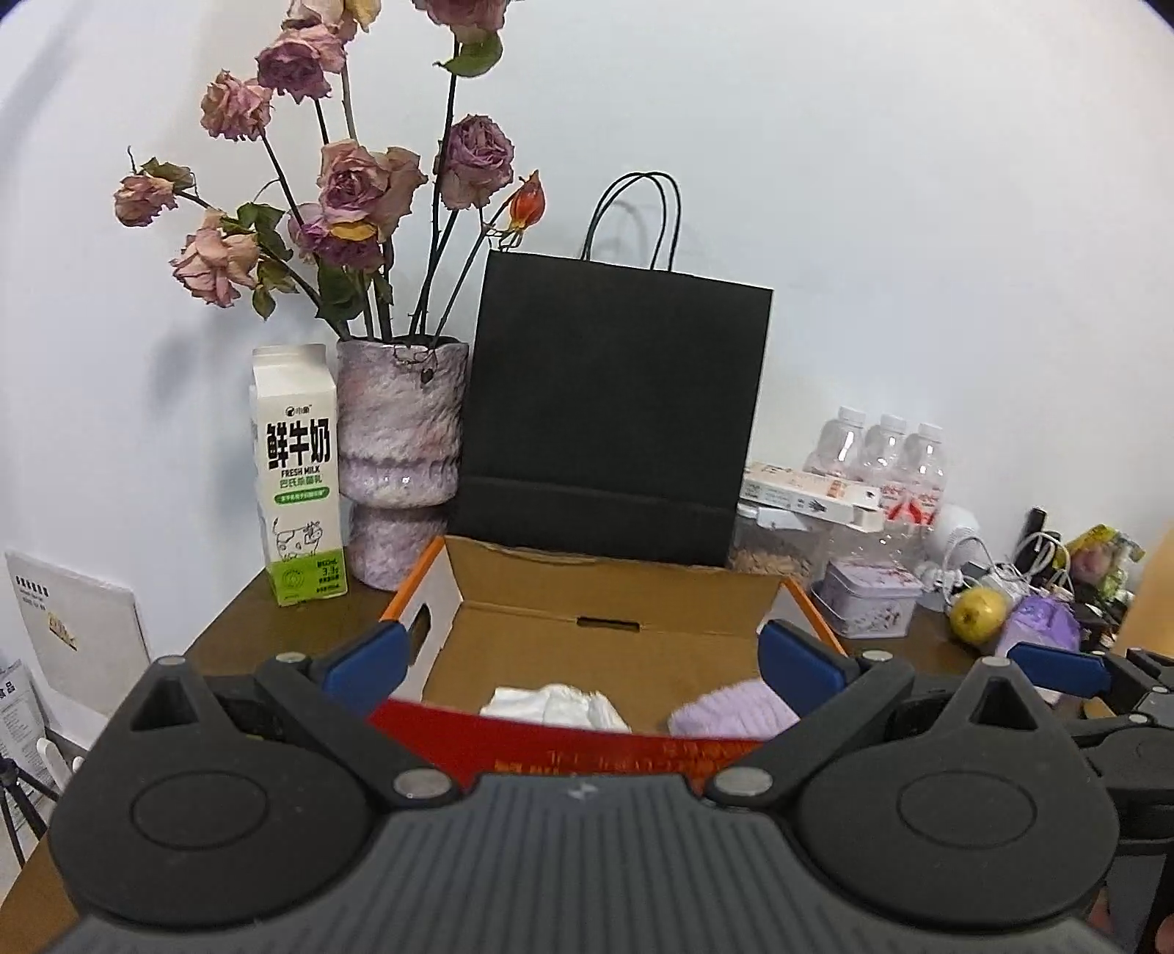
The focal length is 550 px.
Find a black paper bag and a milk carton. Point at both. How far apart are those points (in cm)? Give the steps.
Black paper bag: at (613, 385), depth ~ 46.8 cm
Milk carton: at (295, 405), depth ~ 41.2 cm
Gap in the image plane ~ 26.9 cm
Depth gap = 46.8 - 41.2 = 5.6 cm
Total distance = sqrt(gap in the image plane**2 + depth gap**2) = sqrt(26.9**2 + 5.6**2) = 27.5 cm
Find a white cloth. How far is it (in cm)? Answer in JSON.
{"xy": [556, 704], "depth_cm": 36.9}
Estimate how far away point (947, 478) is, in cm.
62.2
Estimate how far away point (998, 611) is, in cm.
47.4
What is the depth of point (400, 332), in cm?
54.3
